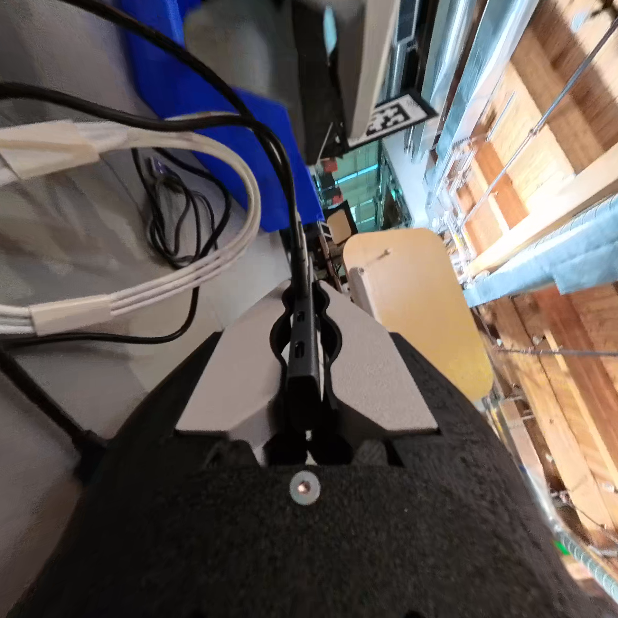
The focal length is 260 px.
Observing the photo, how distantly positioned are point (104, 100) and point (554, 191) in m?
4.498

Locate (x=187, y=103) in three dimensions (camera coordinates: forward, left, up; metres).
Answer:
(0.210, 0.098, 0.166)

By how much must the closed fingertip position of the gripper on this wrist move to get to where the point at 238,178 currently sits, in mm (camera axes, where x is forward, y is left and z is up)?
(155, 83, 139)

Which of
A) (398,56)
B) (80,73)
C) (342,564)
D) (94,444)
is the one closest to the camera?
(342,564)

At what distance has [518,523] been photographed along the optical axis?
0.048 m

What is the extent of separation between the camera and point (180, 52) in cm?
9.2

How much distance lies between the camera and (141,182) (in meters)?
0.171

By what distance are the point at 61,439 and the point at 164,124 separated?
11.5 centimetres

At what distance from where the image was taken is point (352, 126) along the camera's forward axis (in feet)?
0.312

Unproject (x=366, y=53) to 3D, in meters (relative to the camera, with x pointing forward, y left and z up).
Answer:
(0.082, -0.018, 0.081)

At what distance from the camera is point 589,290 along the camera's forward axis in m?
3.138

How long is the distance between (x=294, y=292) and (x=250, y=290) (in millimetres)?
192

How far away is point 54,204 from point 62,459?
0.335ft

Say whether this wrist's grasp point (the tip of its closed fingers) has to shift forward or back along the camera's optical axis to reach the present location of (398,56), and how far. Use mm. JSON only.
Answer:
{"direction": "forward", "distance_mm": 4304}

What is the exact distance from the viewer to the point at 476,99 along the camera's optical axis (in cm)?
316.8

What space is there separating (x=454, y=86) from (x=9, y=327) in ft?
18.527

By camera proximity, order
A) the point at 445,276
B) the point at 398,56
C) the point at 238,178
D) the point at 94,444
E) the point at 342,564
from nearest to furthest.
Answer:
the point at 342,564 → the point at 94,444 → the point at 238,178 → the point at 445,276 → the point at 398,56

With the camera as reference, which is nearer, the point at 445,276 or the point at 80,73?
the point at 80,73

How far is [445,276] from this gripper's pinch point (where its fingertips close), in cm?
45.0

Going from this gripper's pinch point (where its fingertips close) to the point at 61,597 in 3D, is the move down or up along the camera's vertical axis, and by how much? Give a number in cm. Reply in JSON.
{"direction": "down", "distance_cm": 5.7}

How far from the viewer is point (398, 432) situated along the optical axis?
63 mm

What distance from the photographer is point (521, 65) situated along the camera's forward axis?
2784 mm

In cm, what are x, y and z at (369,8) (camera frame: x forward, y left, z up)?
(7.6, -1.8, 8.8)

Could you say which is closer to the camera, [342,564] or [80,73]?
[342,564]

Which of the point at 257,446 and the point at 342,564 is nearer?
the point at 342,564

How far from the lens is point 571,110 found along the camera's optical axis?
2599 mm

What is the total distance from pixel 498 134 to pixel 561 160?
155.1cm
